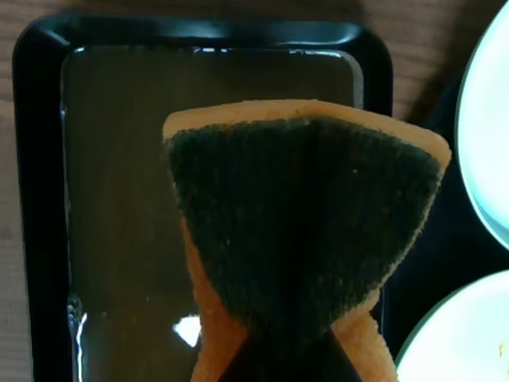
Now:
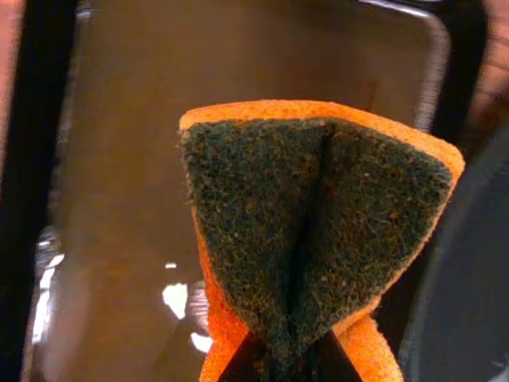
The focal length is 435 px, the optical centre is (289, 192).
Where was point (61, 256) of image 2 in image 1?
[85, 315]
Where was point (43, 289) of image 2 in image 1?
[78, 345]
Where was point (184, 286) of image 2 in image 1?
[193, 319]
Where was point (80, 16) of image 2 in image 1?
[62, 115]
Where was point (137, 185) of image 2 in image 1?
[137, 243]
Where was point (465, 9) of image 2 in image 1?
[370, 47]
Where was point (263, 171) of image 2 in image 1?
moved
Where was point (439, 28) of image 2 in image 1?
[355, 62]
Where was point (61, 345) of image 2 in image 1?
out of view
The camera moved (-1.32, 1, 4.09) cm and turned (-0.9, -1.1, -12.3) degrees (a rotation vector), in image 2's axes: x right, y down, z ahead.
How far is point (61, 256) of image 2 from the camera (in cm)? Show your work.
Same point in image 1: (85, 315)
Lens distortion: small
Corrected for the turn = (85, 315) rotated by (0.9, 1.1, 12.3) degrees = (75, 262)
Shift in x = 75 - 61 = 14 px
Pixels from centre = 75 - 289 = -214 px
Depth = (focal length * move right - pixels from centre * move ahead) / shift = (435 * (-1.32) - (-214) * 4.09) / 14 = (-574.2 - (-875.26)) / 14 = 301.06 / 14 = 21.5 cm
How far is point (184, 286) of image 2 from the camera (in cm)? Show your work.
Same point in image 1: (193, 319)
Lens distortion: small
Corrected for the turn = (193, 319) rotated by (0.9, 1.1, 12.3) degrees = (178, 289)
Shift in x = 178 - 184 = -6 px, too small to triangulate
Estimated depth: about 22.5 cm
